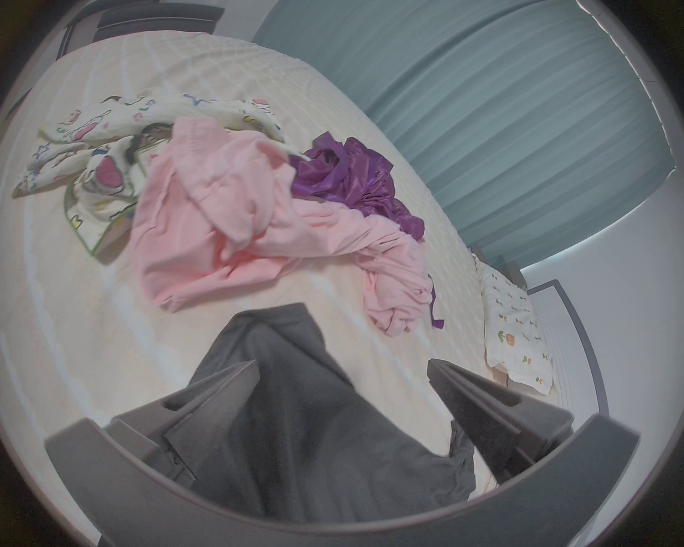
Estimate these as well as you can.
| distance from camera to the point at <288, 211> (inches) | 4.8 |
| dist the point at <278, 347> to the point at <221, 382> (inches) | 3.0 |
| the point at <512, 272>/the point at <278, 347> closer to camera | point at <278, 347> |
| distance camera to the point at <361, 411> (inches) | 6.0 |
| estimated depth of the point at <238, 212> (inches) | 4.0 |
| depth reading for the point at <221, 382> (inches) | 2.5 |
